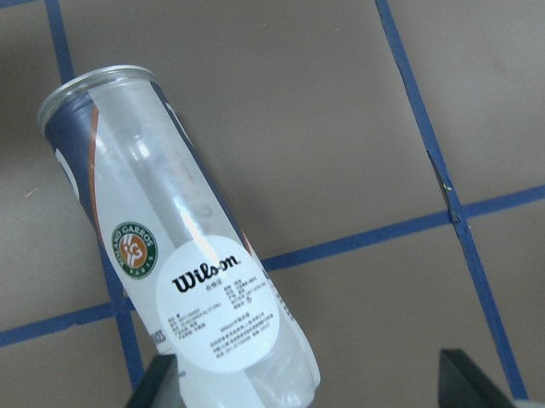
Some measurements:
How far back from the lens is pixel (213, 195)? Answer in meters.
0.251 m.
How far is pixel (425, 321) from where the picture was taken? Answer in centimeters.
28.9 cm.
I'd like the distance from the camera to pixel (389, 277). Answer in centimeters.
29.3 cm.
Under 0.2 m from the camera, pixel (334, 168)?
No.
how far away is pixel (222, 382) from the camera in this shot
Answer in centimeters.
21.5 cm.
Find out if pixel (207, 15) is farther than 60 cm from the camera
No.
